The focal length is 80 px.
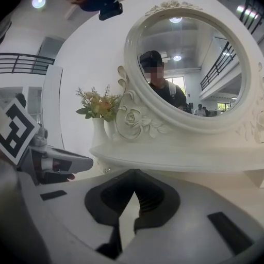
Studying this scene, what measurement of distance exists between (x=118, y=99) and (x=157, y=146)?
23.9cm

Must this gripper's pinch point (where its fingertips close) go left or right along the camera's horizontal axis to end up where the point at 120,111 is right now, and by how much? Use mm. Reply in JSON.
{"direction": "left", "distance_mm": 46}

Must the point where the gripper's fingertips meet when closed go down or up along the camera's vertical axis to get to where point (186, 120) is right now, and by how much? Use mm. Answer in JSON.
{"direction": "up", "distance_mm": 83}

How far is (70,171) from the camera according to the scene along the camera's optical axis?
0.356 feet

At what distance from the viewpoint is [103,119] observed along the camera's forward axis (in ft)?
1.126

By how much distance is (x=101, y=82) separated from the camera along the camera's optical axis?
1.156 feet

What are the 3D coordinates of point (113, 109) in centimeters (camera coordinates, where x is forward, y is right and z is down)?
(32.7, -8.2, -9.5)

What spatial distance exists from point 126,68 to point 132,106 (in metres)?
0.157

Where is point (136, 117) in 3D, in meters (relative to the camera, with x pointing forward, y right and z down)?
(0.262, 0.017, -0.050)

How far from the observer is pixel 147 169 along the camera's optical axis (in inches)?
6.02

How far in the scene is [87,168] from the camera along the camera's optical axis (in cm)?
13.7

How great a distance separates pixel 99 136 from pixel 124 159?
0.695 ft

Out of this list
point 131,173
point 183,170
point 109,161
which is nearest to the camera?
point 131,173

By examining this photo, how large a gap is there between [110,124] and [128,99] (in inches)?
6.89

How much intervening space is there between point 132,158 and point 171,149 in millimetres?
131

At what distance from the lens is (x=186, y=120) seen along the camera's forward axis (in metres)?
0.191

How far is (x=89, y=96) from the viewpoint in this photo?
292mm

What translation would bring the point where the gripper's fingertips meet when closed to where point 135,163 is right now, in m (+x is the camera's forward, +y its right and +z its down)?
(0.053, 0.007, 0.016)

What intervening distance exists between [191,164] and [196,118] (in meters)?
0.133

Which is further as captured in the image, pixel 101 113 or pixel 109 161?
pixel 101 113

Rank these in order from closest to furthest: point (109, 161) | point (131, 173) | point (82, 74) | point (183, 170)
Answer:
point (131, 173)
point (183, 170)
point (109, 161)
point (82, 74)

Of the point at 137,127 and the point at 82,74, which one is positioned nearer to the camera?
the point at 137,127

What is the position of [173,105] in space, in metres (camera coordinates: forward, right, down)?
(0.220, 0.131, -0.085)

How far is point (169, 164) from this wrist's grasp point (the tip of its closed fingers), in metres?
0.080

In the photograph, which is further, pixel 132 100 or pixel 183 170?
pixel 132 100

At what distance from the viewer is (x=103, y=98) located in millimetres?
294

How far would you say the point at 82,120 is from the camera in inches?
20.49
